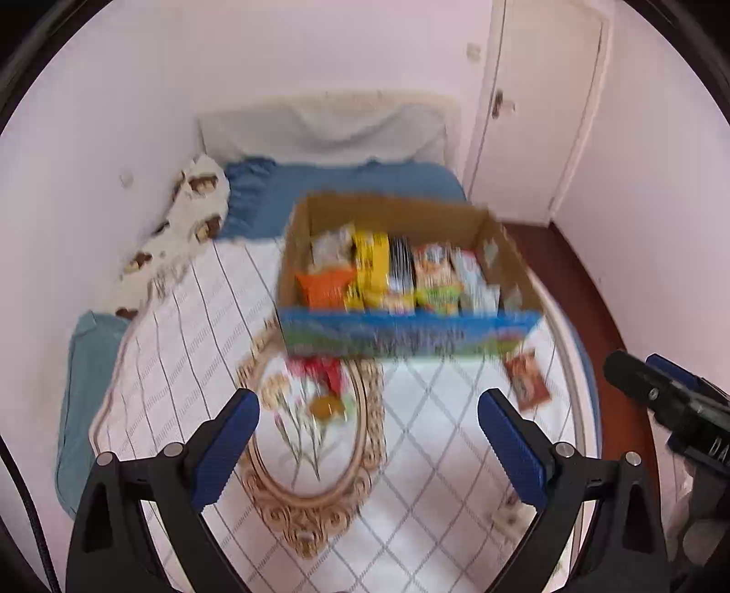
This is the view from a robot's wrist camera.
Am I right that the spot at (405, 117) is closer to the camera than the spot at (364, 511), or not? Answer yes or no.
no
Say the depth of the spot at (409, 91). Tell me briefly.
Depth: 116.2 cm.
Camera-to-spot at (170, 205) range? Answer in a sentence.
It's roughly 102.1 cm from the lens.
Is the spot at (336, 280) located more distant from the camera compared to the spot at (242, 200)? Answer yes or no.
no
